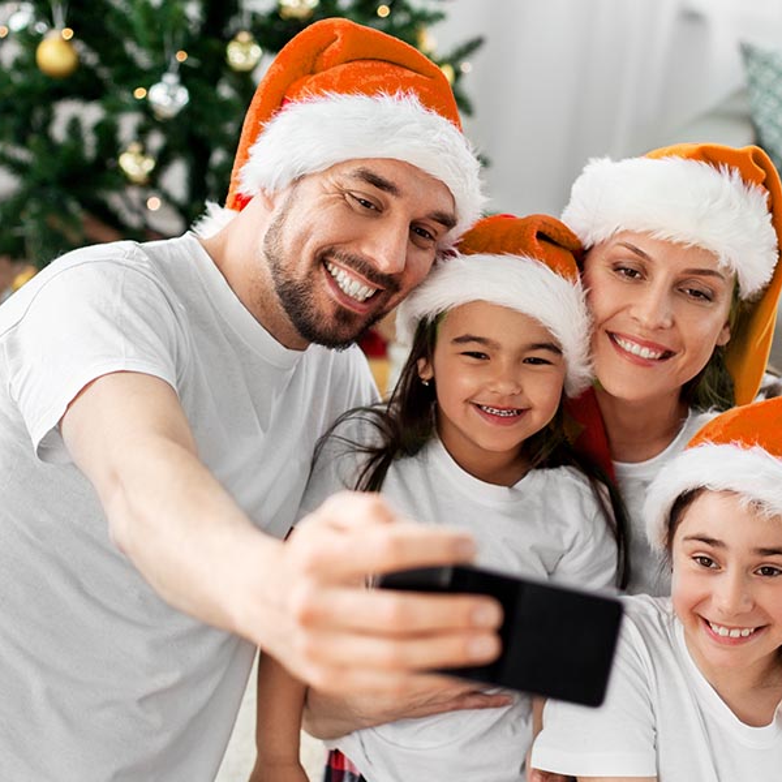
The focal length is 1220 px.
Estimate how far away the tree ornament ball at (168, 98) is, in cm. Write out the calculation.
Endpoints: (154, 84), (176, 115)
Physical size: about 8.3 cm
Apparent size = sqrt((176 - 154)^2 + (115 - 84)^2) = 38 px
Distance = focal length * physical size / apparent size = 1220 * 8.3 / 38 = 266.5 cm
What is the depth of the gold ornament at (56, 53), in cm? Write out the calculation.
Endpoints: (56, 29), (56, 77)
Physical size: about 10.4 cm
Apparent size = 77 - 29 = 48 px
Distance = focal length * physical size / apparent size = 1220 * 10.4 / 48 = 264.3 cm
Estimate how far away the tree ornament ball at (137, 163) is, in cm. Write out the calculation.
Endpoints: (120, 153), (147, 181)
Physical size: about 9.0 cm
Apparent size = sqrt((147 - 120)^2 + (181 - 153)^2) = 39 px
Distance = focal length * physical size / apparent size = 1220 * 9.0 / 39 = 281.5 cm
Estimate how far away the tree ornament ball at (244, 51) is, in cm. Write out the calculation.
Endpoints: (244, 31), (244, 72)
Physical size: about 9.2 cm
Apparent size = 72 - 31 = 41 px
Distance = focal length * physical size / apparent size = 1220 * 9.2 / 41 = 273.8 cm
